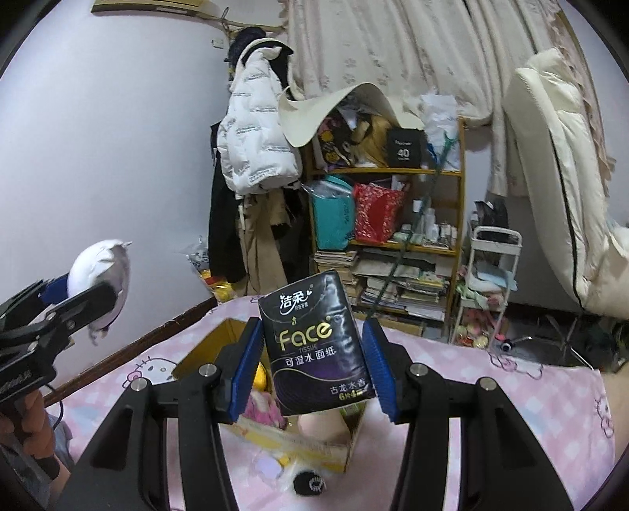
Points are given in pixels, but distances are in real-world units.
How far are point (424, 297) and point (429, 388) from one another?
110.1 cm

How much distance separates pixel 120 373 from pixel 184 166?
1086 millimetres

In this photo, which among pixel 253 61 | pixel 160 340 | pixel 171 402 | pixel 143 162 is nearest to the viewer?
pixel 171 402

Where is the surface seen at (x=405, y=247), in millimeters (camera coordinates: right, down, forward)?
(356, -34, 901)

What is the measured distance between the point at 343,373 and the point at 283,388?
0.030 metres

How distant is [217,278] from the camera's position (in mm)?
1191

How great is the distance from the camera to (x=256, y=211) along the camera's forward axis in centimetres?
113.7

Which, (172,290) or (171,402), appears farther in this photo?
(172,290)

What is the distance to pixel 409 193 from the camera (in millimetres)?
1035

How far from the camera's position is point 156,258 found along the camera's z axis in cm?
106.8

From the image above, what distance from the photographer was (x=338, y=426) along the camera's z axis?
0.221 m

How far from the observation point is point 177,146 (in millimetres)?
1053

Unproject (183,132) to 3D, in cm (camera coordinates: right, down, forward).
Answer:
(-71.0, -67.2, 106.1)

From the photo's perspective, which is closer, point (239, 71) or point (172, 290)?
point (239, 71)

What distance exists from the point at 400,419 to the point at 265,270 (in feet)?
4.003

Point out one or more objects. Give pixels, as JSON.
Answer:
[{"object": "pink bed", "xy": [538, 400]}]

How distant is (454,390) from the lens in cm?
6.7

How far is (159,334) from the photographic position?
1105 millimetres
